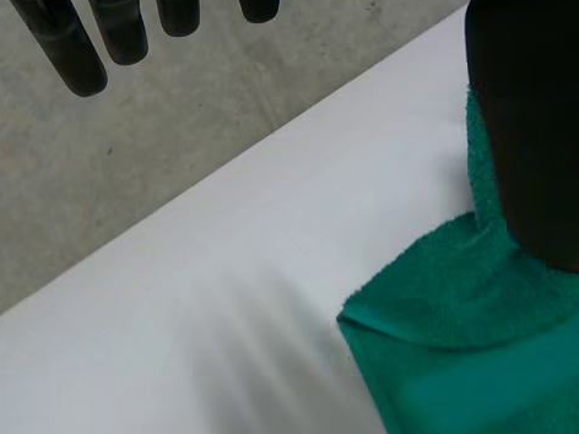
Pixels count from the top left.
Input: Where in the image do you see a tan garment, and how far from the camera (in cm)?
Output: I can't find the tan garment in this picture.
Input: Which is farther out, the spot at pixel x=366, y=399 or the spot at pixel x=437, y=183? Tell me briefly.
Output: The more distant is the spot at pixel x=437, y=183.
Input: How far is the spot at pixel x=517, y=309 from where the picture was taken in cm? Tell me briefly.
Output: Somewhere near 27.9 cm.
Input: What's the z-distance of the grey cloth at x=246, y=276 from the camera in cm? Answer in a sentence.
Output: I don't see the grey cloth anywhere in the frame.
Input: Find the towel. Give the pixel, then the depth in cm.
Output: x=492, y=372, 26.0 cm
